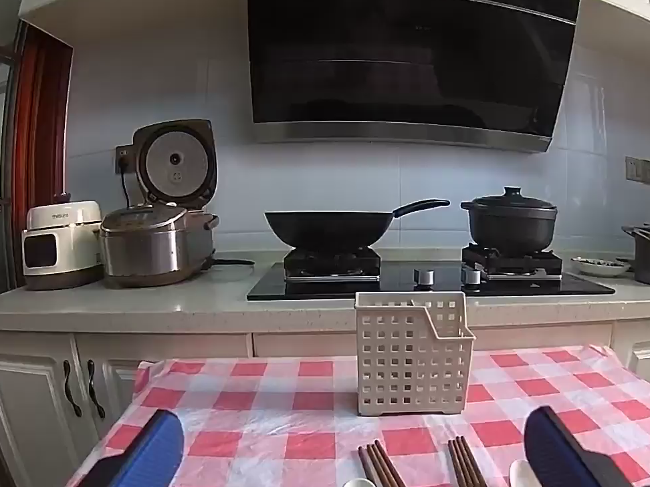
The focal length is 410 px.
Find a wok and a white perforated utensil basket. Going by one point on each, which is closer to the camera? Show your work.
Wok: pixel (330, 228), depth ~ 86.5 cm
White perforated utensil basket: pixel (414, 355), depth ~ 49.5 cm
Compare the depths: 49.5 < 86.5
Closer to the camera: white perforated utensil basket
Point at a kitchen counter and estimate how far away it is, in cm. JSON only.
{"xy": [123, 308], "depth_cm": 69.9}
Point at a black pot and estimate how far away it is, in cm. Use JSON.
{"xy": [511, 221], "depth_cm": 89.9}
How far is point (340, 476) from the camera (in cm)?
39.2
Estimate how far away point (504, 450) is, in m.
0.42
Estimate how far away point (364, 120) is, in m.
1.07
